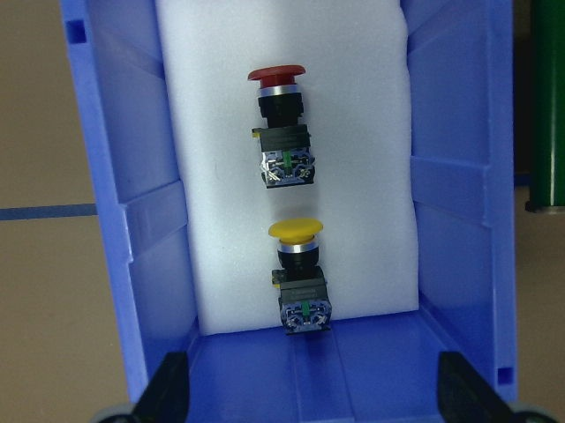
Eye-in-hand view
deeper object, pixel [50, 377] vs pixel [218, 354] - pixel [50, 377]
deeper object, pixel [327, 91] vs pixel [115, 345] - pixel [115, 345]
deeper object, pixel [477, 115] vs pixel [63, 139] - pixel [63, 139]
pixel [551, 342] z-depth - 359 mm
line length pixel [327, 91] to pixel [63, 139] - 210 mm
